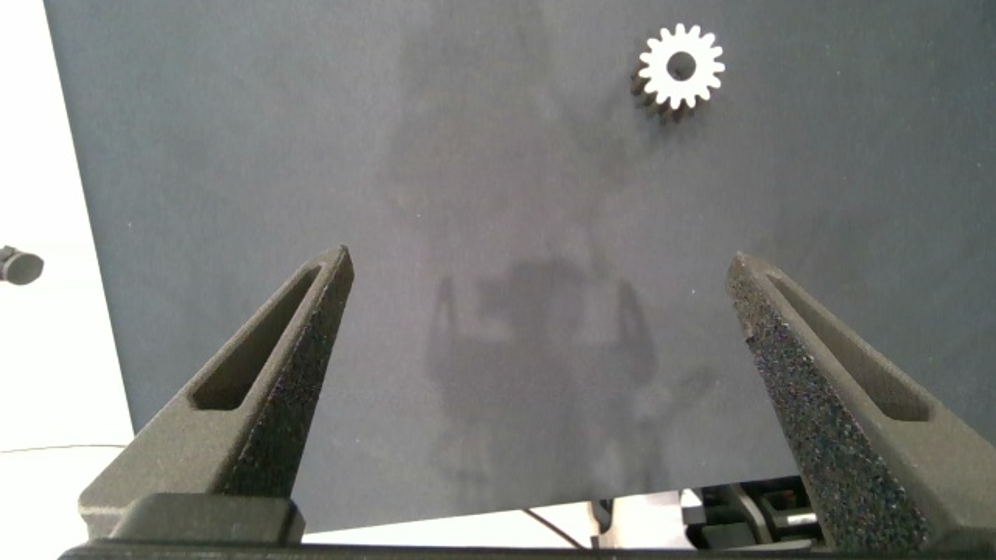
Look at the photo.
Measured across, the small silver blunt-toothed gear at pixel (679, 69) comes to 3.6 centimetres.
